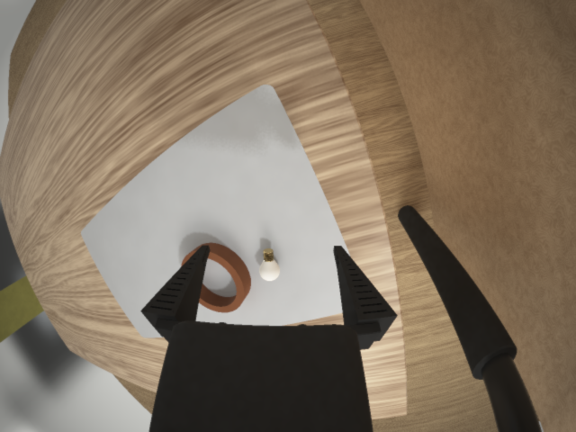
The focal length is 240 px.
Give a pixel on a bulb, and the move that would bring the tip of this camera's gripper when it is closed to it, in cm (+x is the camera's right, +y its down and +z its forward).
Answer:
(269, 265), offset (-0.9, 3.4, 10.6)

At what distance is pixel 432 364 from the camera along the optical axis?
4.009 feet

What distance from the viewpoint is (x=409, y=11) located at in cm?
41.8

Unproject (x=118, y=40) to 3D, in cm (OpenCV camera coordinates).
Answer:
(-27.5, -28.5, 24.5)

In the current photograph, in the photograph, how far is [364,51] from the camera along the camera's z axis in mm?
831

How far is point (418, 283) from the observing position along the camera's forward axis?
1086mm

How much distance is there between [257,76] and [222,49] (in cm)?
6.1

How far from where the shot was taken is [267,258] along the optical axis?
0.27 m

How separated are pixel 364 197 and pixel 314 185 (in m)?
0.05

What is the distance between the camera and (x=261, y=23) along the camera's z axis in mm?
205

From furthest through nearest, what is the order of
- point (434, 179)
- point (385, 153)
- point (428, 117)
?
point (385, 153) > point (434, 179) > point (428, 117)

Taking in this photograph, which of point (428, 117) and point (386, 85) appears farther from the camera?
point (386, 85)

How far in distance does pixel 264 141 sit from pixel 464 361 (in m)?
1.93

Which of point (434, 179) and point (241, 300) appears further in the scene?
point (434, 179)

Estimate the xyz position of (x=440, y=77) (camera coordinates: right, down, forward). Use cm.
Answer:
(39.3, -35.6, 46.1)

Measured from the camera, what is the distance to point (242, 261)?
0.30m

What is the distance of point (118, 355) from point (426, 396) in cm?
210.8

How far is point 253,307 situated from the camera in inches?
12.62
